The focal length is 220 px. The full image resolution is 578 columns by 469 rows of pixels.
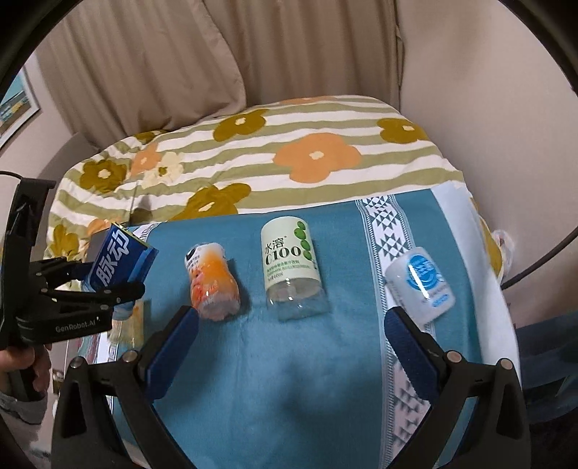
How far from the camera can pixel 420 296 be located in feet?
0.62

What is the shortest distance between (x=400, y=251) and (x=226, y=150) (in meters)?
0.78

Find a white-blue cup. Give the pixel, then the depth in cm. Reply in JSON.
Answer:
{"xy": [421, 285], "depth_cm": 19.2}

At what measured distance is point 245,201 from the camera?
64.2 cm

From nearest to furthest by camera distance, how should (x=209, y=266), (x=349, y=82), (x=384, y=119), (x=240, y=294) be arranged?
(x=209, y=266)
(x=240, y=294)
(x=384, y=119)
(x=349, y=82)

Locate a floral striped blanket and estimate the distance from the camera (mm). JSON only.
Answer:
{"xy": [289, 159], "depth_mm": 717}

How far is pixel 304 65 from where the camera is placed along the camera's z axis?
3.105 ft

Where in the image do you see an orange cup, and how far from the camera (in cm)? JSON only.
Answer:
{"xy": [213, 285], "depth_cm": 23.0}

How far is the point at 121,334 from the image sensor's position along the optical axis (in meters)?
0.22

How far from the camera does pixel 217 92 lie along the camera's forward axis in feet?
3.23

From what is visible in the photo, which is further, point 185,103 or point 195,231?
point 185,103

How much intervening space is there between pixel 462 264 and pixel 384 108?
0.99 m

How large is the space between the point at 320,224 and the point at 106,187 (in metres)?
1.16

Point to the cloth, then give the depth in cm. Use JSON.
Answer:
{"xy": [289, 379], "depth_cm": 21.5}

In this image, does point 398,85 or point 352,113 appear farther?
point 398,85

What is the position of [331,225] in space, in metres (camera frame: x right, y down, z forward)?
(0.060, -0.031, 0.319)

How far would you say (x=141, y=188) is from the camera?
0.80 m

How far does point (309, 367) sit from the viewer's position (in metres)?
0.22

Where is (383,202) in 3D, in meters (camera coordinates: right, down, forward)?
(0.154, -0.073, 0.342)

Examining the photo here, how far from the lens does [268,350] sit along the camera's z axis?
237mm

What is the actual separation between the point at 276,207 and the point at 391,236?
0.38 meters
